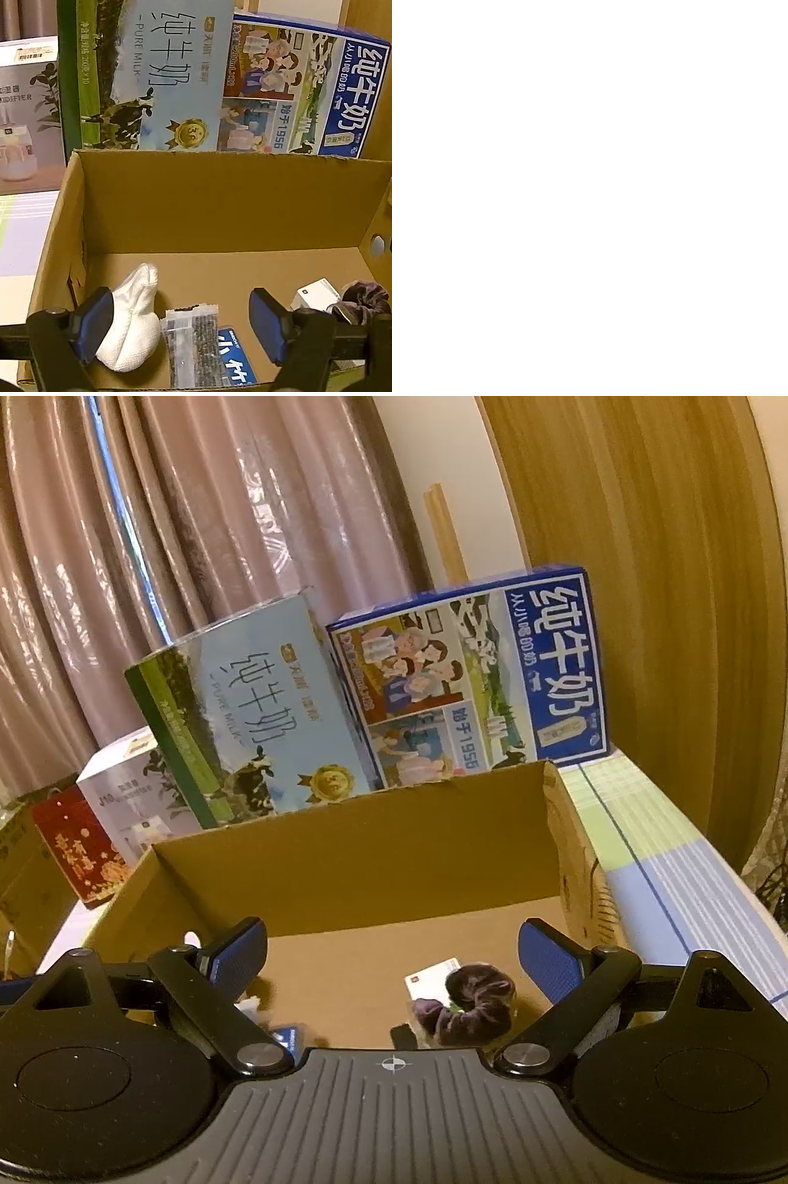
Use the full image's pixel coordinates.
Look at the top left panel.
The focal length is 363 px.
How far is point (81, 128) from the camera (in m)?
0.43
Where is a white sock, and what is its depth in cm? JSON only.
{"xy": [129, 325], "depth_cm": 26.0}
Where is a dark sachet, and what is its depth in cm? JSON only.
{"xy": [192, 339], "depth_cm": 26.1}
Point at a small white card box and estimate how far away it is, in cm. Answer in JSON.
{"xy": [318, 293], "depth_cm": 32.9}
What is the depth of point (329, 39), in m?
0.45
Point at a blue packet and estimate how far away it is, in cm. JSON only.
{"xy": [234, 356], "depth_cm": 27.0}
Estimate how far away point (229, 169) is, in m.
0.33
